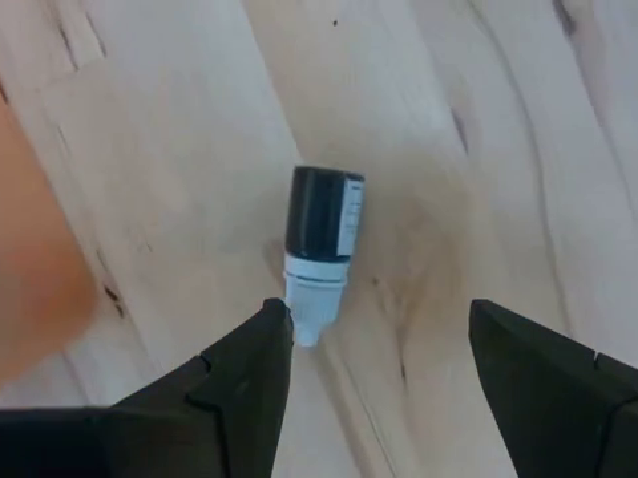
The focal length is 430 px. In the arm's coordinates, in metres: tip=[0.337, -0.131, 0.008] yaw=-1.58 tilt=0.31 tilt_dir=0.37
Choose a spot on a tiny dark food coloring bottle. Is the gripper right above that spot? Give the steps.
Tiny dark food coloring bottle: at (326, 201)
Where the gripper would land: (384, 301)
Gap right in the image ≈ -0.014 m
Gap up in the image ≈ 0.030 m
Image right, in the arm's axes = (cos(yaw), sin(yaw)) = (cos(-1.58), sin(-1.58)) = (-0.009, -1.000)
Image up, in the arm's axes = (-sin(yaw), cos(yaw)) = (1.000, -0.009)
Move = gap right · image right + gap up · image up = -0.014 · (-0.009, -1.000) + 0.030 · (1.000, -0.009) = (0.030, 0.014) m
Target = tip + move = (0.337, -0.131) + (0.030, 0.014) = (0.367, -0.117) m
Length of the move = √(0.030² + 0.014²) = 0.033 m
Lined up (within 0.02 m)? 0.033 ≥ 0.02, so no
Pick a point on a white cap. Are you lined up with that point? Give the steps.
White cap: at (317, 279)
Where the gripper would land: (384, 301)
Gap right in the image ≈ -0.017 m
Gap up in the image ≈ 0.009 m
Image right, in the arm's axes = (cos(yaw), sin(yaw)) = (cos(-1.58), sin(-1.58)) = (-0.009, -1.000)
Image up, in the arm's axes = (-sin(yaw), cos(yaw)) = (1.000, -0.009)
Move = gap right · image right + gap up · image up = -0.017 · (-0.009, -1.000) + 0.009 · (1.000, -0.009) = (0.009, 0.017) m
Target = tip + move = (0.337, -0.131) + (0.009, 0.017) = (0.346, -0.114) m
Length of the move = √(0.009² + 0.017²) = 0.019 m
Lined up (within 0.02 m)? 0.019 < 0.02, so yes
